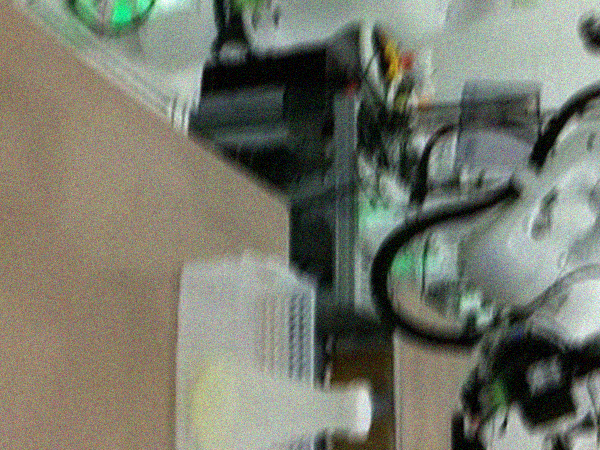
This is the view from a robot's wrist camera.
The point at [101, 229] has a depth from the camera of 0.6 m.
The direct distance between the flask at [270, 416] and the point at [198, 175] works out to 0.3 m.
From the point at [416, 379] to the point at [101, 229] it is 1.4 m.
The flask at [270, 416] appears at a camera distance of 0.7 m.
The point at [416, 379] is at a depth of 1.9 m.
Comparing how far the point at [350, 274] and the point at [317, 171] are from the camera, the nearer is the point at [350, 274].
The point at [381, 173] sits 2.0 m from the camera.
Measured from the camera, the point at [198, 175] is 0.8 m away.
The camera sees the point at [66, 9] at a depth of 0.8 m.
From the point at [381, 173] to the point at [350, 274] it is 0.3 m.
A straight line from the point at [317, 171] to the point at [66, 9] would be 1.6 m long.
